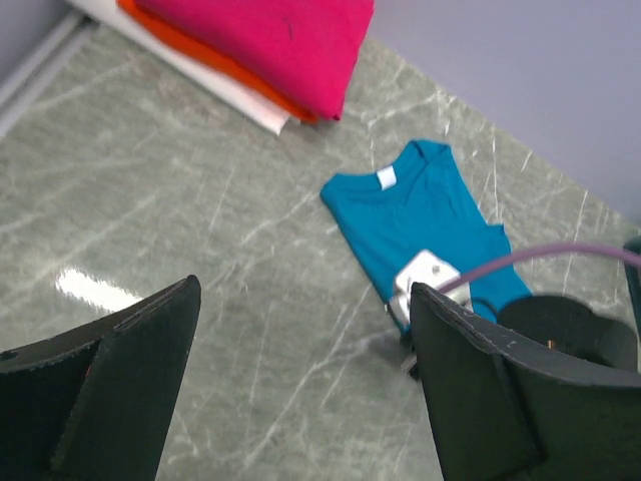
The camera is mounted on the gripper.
To place the orange t-shirt seen at (170, 35) at the blue cloth seen at (428, 210), the robot would have to move it horizontally to the right in the image.
Looking at the image, the blue cloth seen at (428, 210) is positioned relative to the orange t-shirt seen at (170, 35) in this vertical direction: down.
